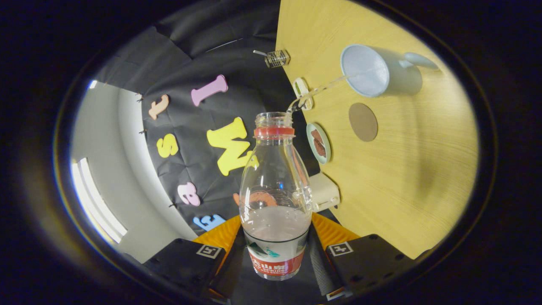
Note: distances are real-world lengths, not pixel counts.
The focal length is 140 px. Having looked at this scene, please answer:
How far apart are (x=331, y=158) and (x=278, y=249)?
64.3cm

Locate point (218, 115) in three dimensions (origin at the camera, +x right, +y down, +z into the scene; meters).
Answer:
(-0.341, -0.279, 0.837)

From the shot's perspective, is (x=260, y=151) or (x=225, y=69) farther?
(x=225, y=69)

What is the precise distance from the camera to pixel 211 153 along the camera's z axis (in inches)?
35.40

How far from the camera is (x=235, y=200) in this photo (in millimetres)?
950

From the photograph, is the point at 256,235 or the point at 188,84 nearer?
the point at 256,235

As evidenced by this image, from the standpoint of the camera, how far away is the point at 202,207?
1.011 metres

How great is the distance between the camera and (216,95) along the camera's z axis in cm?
80.8

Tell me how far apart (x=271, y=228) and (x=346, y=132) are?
1.445 feet

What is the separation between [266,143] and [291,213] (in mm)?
59

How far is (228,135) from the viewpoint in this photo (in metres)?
0.857

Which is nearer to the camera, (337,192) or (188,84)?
(337,192)

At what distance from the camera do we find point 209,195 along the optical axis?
974 mm

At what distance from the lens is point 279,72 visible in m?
0.737

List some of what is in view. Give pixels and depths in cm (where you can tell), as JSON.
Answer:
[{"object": "tilted bottle", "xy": [275, 191], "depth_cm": 8.9}, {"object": "cup", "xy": [365, 71]}]

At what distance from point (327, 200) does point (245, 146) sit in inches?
23.22

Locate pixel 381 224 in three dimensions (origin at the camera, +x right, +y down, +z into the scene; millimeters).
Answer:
(366, 270, 289)

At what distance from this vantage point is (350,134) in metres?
0.398
